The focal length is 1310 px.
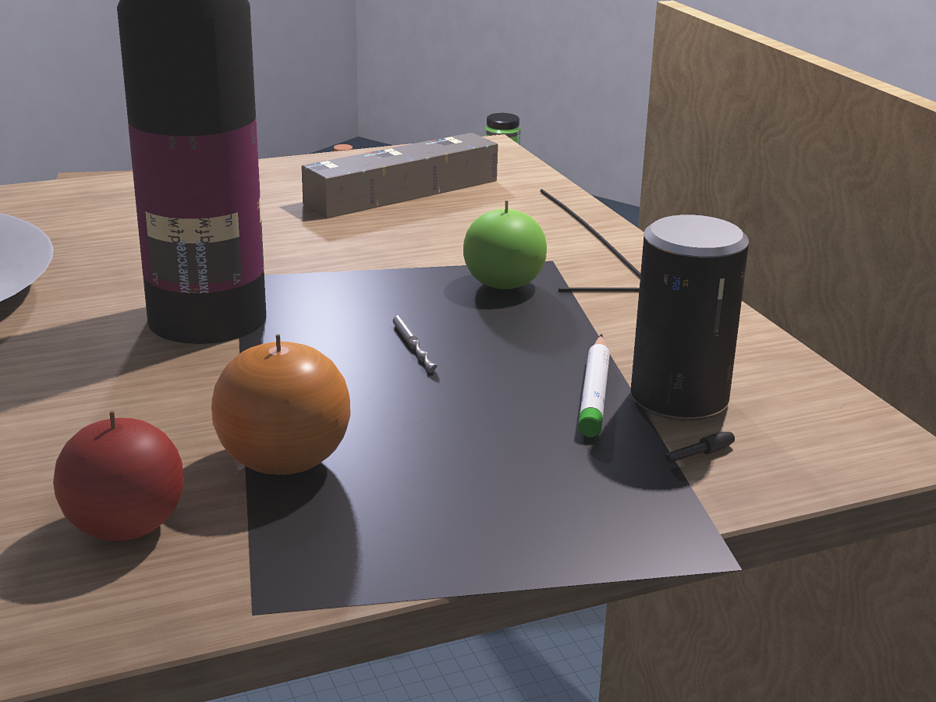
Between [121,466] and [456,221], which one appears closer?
[121,466]

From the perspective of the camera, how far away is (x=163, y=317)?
0.943 meters

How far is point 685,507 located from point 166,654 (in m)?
0.307

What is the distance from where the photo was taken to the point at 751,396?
0.890 metres

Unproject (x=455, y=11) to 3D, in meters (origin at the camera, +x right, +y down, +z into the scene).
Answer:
(-0.039, -1.039, 3.998)

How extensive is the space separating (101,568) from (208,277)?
0.919ft

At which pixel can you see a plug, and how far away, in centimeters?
(703, 446), 81.3 centimeters

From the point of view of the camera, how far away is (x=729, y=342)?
2.753 ft

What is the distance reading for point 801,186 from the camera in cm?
124.5

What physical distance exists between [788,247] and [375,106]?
3.186 m

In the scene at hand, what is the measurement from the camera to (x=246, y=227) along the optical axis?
92.7 cm

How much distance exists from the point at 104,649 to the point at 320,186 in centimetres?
61.1

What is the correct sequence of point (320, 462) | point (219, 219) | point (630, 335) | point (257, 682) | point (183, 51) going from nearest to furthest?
point (257, 682) < point (320, 462) < point (183, 51) < point (219, 219) < point (630, 335)

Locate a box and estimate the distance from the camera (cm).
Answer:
[398, 174], 120.8 cm

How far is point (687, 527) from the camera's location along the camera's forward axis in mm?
746

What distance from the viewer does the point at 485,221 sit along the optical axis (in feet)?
3.343

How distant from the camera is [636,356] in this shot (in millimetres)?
862

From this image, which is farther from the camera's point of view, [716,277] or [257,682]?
[716,277]

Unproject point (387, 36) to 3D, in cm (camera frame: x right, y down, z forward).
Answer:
(-25.9, -100.9, 419.0)
